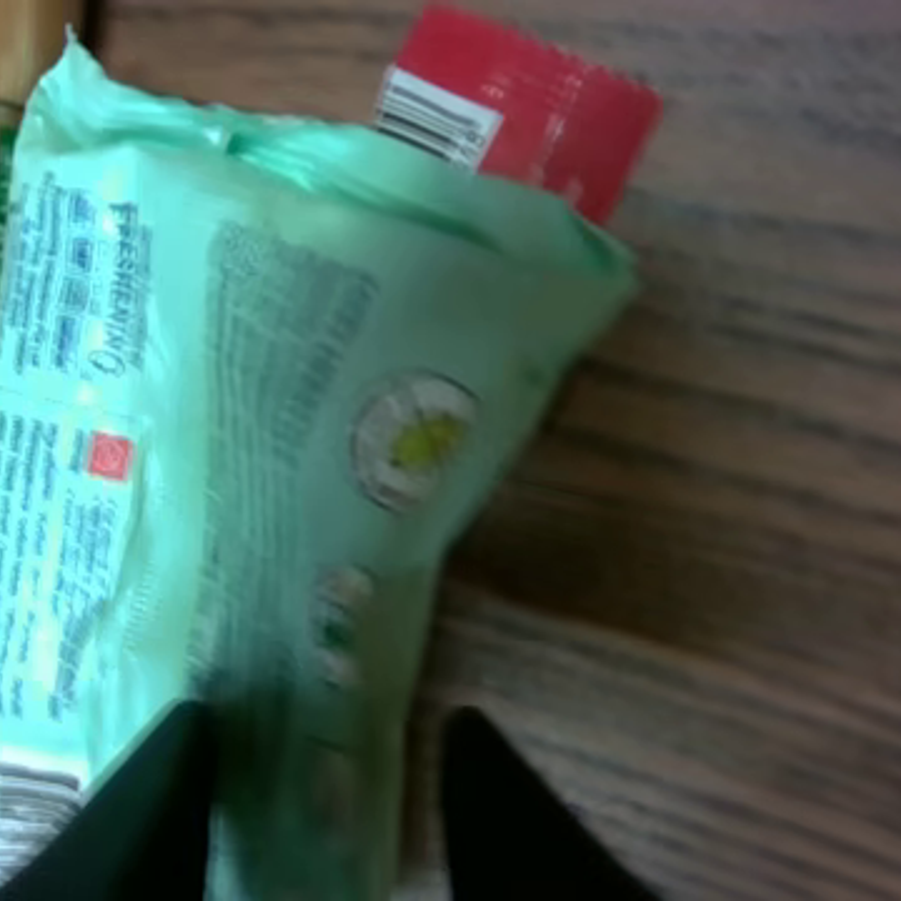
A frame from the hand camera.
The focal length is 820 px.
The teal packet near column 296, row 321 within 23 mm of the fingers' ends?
No.
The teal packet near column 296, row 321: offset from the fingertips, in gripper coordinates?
Left 4 mm / up 47 mm / forward 15 mm.
